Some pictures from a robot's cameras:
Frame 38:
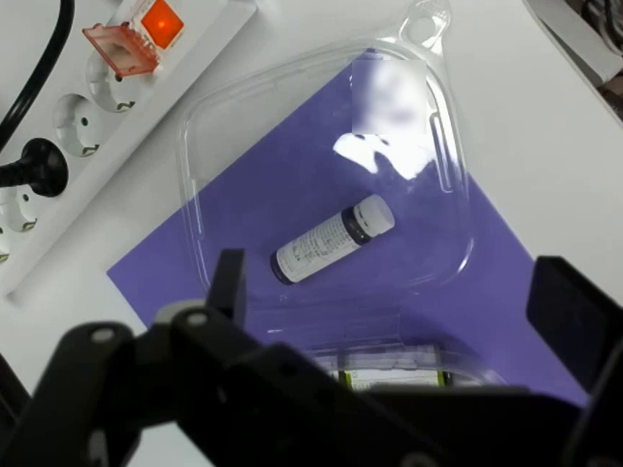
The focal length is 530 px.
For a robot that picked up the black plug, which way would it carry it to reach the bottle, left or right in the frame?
Right

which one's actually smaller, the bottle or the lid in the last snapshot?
The bottle

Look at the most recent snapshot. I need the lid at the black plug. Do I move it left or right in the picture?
Left

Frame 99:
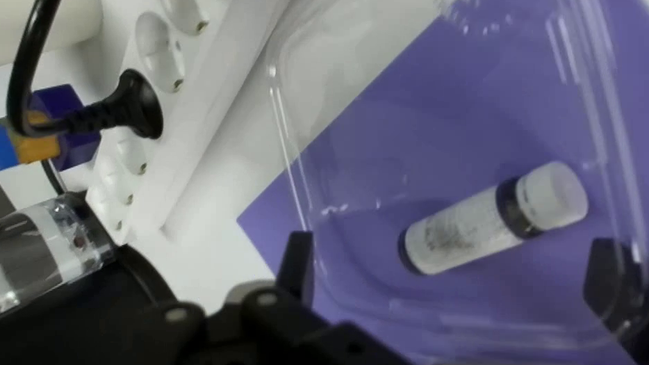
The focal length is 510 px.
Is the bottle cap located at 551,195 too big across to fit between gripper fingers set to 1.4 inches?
No

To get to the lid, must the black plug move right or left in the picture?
Right

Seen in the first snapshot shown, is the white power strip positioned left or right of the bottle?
Left

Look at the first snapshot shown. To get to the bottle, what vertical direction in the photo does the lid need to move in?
Down

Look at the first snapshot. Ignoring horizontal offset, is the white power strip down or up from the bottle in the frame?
Up

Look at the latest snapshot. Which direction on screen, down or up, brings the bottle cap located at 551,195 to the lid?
Up

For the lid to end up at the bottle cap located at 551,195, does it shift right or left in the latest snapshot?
Right

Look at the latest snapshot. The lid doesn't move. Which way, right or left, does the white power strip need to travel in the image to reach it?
Right

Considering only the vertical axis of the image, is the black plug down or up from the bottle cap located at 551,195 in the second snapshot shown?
Up

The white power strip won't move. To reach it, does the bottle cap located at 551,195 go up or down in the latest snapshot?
Up

